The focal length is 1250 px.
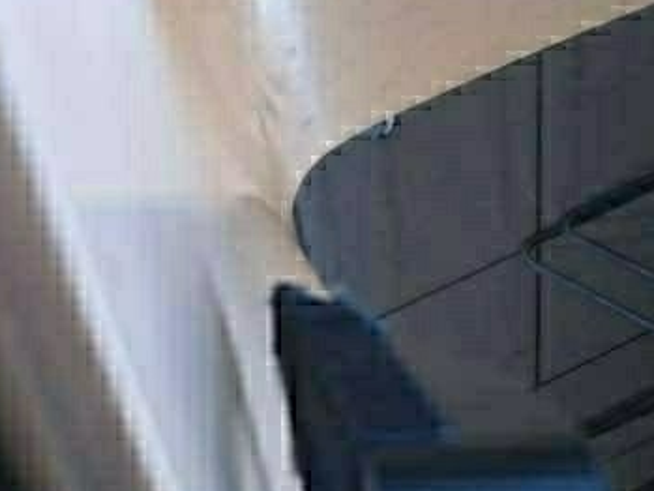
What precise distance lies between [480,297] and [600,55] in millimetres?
375

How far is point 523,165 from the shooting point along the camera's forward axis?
5.021 ft

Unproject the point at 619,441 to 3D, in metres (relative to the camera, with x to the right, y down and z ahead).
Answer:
(0.492, 0.330, 2.108)

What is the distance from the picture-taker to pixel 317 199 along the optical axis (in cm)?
141.3

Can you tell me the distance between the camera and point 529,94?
145.4 cm

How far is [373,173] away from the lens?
1.429m

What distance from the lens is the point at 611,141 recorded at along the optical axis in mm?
1563

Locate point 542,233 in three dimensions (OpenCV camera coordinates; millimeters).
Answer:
(279, -16, 1626)

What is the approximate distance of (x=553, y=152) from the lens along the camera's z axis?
1.532 m

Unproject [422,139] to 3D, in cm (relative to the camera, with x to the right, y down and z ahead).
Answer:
(10.9, -12.1, 142.9)

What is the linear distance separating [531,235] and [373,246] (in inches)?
9.42

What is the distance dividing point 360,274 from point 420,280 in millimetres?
97

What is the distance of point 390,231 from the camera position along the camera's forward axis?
4.937ft

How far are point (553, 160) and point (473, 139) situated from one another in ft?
0.441

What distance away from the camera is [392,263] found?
1544mm

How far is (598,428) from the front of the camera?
6.664ft
